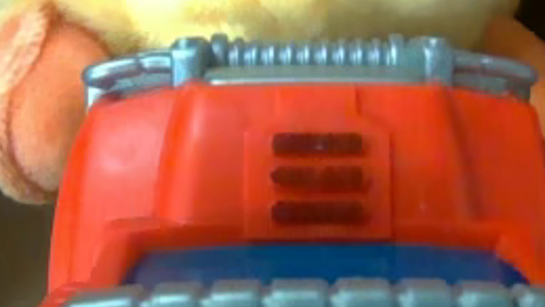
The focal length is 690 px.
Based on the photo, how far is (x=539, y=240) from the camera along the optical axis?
0.070 m

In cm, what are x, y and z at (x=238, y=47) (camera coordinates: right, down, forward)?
(-0.4, -1.1, 7.4)

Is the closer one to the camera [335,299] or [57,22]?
[335,299]

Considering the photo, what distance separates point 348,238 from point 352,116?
0.039ft

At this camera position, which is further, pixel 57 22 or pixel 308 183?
pixel 57 22

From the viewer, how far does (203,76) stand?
0.237 feet

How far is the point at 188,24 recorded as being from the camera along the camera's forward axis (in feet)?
0.372

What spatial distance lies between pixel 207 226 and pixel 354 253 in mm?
14

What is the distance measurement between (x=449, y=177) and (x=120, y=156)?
1.32 inches

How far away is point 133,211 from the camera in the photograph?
0.069m

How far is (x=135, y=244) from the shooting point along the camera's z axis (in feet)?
0.220

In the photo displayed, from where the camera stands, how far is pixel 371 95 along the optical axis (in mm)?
69

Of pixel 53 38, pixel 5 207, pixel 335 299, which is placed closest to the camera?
pixel 335 299

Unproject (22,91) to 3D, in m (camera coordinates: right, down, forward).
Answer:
(-0.040, -0.010, 0.111)

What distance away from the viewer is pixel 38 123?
0.111 meters

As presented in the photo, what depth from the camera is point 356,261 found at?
6.6 cm

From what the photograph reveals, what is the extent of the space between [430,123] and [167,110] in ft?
0.088

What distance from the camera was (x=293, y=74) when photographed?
0.071m

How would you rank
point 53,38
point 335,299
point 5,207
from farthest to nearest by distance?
point 5,207 → point 53,38 → point 335,299

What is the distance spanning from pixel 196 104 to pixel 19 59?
0.057 m

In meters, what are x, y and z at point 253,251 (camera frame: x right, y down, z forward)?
(-0.002, 0.010, 0.066)
